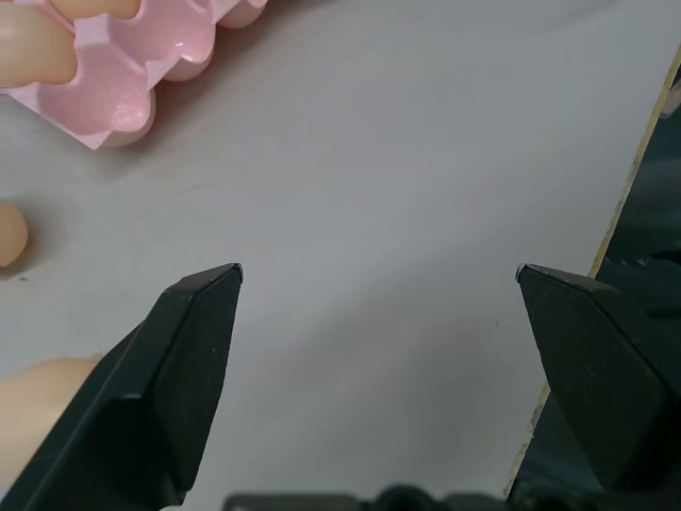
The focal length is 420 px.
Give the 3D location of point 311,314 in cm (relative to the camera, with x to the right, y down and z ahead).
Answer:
(-1.1, 2.2, 16.4)

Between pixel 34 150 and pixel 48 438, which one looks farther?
pixel 34 150

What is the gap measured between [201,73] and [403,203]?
129 millimetres

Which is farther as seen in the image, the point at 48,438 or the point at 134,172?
the point at 134,172

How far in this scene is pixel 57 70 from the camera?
0.190 m

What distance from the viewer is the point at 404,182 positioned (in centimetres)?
19.1

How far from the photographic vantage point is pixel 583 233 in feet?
0.588

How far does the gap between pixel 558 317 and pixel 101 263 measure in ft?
0.576

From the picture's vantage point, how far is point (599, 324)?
73 millimetres

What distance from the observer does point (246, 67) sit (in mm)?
220

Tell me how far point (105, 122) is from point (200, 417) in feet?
0.547

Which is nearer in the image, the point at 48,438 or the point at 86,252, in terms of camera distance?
the point at 48,438

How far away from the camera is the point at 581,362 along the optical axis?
78 mm

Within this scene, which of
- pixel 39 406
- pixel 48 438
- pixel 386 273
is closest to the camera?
pixel 48 438

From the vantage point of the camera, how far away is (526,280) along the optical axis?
0.101 m

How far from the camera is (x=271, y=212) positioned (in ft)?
0.613

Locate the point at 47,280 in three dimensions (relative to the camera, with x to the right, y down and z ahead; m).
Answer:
(-0.126, 0.010, 0.177)

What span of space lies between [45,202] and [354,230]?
5.68 inches

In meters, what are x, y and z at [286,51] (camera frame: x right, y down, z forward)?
(-0.029, -0.110, 0.223)

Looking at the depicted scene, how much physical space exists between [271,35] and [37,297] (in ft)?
0.570

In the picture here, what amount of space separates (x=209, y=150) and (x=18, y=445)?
0.449ft

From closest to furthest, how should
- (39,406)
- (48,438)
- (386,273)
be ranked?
1. (48,438)
2. (39,406)
3. (386,273)

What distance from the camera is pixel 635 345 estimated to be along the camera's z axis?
0.212 feet
